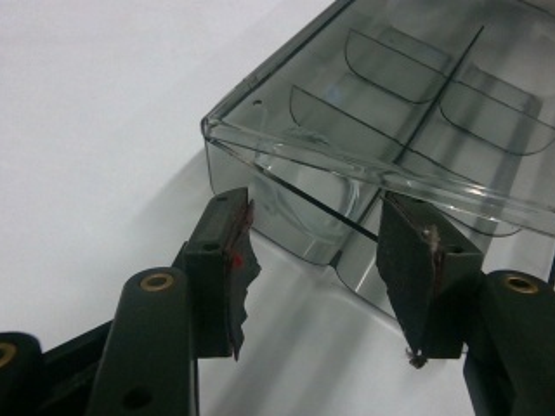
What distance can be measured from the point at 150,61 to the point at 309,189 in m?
0.12

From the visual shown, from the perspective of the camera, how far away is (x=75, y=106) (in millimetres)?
192

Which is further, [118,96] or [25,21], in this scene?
[25,21]

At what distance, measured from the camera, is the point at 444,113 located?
0.692 ft

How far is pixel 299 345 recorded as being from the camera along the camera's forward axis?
14.2 cm

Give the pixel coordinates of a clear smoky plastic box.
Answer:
[398,122]

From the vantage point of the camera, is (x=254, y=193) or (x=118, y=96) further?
(x=118, y=96)

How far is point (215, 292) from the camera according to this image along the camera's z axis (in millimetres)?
77

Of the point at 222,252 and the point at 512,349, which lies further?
the point at 222,252

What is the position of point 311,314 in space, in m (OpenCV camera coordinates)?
(0.013, 0.042, 0.148)

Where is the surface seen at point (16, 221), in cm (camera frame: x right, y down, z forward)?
(-10.9, 0.5, 15.7)

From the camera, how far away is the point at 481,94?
221 millimetres

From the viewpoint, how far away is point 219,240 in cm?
7.9

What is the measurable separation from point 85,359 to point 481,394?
7.0 centimetres

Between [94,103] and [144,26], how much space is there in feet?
0.23

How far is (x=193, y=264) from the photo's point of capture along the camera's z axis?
0.246ft

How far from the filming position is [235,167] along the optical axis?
0.435 feet

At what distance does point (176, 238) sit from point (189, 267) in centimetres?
8.8
